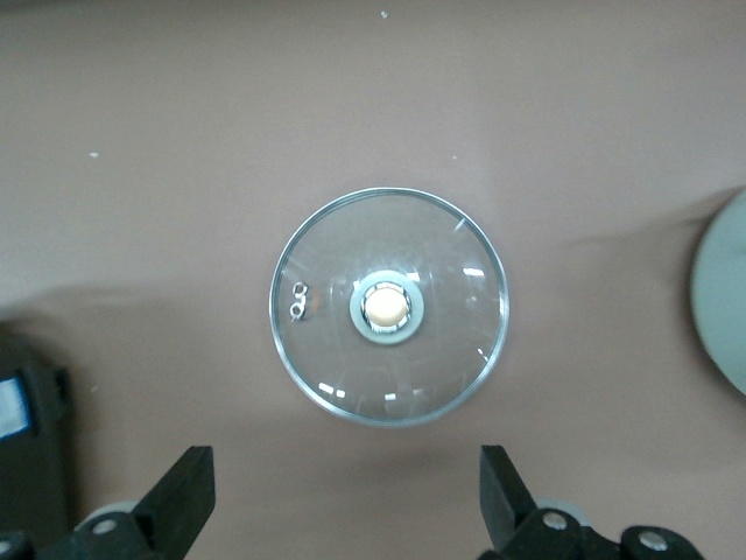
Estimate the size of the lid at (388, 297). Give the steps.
Actual size ≈ 24.2 cm
Endpoints: (388, 188), (388, 426)
Apparent size = 426 - 188 = 238 px
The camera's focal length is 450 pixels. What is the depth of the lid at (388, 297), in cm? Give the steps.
Depth = focal length · actual size / apparent size = 450 · 24.2 / 238 = 45.8 cm
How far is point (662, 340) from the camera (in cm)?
45.1
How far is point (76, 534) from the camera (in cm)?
10.1
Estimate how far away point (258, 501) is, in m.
0.46
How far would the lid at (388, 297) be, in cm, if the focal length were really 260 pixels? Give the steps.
Depth = focal length · actual size / apparent size = 260 · 24.2 / 238 = 26.4 cm
